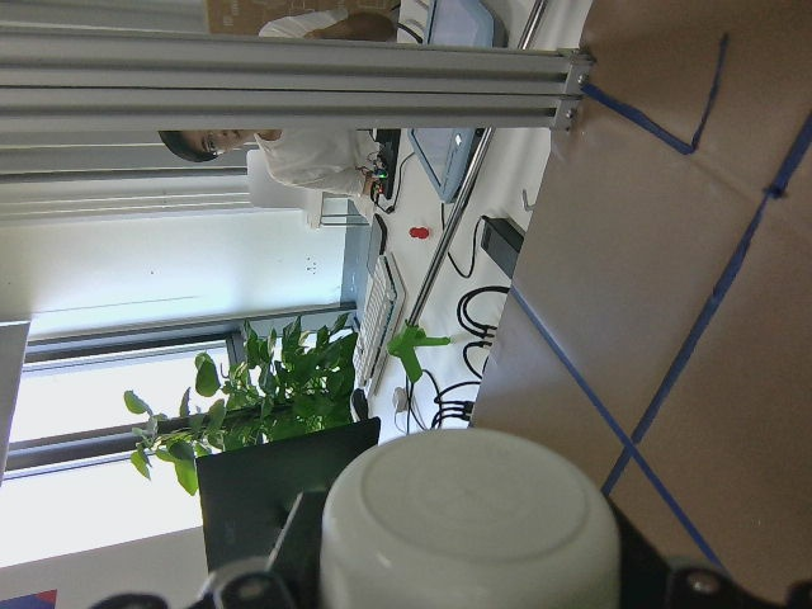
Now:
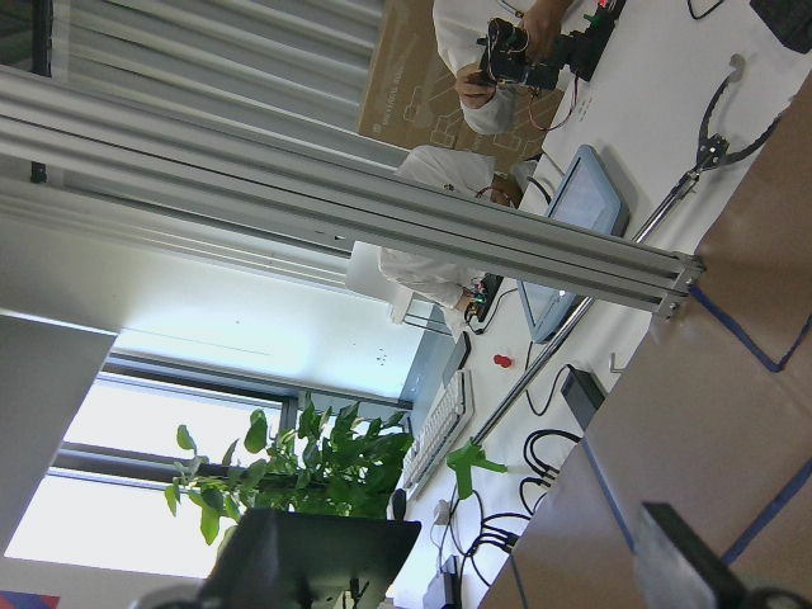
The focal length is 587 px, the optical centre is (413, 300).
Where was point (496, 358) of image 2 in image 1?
[413, 231]
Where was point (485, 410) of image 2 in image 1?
[415, 288]
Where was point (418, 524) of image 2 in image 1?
[377, 420]
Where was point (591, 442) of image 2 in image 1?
[520, 288]
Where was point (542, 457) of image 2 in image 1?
[478, 318]
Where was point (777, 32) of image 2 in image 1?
out of view
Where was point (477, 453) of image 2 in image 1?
[416, 333]
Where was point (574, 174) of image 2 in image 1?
[438, 2]
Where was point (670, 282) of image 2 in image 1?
[561, 86]
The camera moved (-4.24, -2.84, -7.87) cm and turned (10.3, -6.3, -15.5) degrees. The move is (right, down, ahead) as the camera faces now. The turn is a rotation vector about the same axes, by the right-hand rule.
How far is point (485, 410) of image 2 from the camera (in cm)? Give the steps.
Match in image 1: (415, 288)
Lens distortion: small
With the camera's turn undone = (415, 288) rotated by (-10.3, 6.3, 15.5) degrees = (468, 403)
Disparity in x = 468 - 485 = -17 px
Pixels from centre = 468 - 413 = 55 px
Depth = (focal length * move right - pixels from centre * move ahead) / disparity = (587 * (-4.24) - 55 * (-7.87)) / (-17) = (-2488.88 - (-432.85)) / (-17) = -2056.03 / (-17) = 120.9 cm
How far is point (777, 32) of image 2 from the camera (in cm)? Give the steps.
Match in image 1: out of view, so can't triangulate
Estimated depth ~ 62.7 cm
